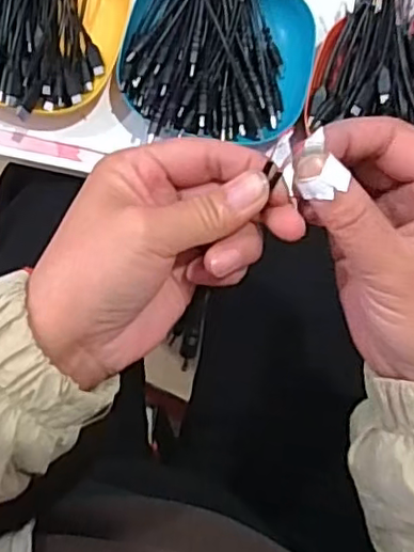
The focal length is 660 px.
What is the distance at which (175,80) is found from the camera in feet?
1.455

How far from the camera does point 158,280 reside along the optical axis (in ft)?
0.894

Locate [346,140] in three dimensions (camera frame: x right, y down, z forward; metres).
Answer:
(0.057, -0.057, 0.273)

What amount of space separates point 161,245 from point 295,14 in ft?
0.971

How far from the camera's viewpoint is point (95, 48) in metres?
0.475

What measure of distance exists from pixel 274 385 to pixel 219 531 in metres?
0.130

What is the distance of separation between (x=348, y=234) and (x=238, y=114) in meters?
0.220

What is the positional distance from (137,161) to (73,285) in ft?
0.209

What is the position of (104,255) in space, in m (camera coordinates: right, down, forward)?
(-0.041, -0.009, 0.260)

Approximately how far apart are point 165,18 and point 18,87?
0.119 m

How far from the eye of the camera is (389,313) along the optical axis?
0.277 meters

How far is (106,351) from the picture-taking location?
0.282 metres

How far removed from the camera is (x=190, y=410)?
57.7cm

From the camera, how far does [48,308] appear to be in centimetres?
26.4

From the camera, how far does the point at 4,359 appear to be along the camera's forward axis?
26.3cm

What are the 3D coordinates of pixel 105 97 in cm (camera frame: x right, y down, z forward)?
(-7.6, -13.3, 47.4)

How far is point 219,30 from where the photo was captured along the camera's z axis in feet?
1.503
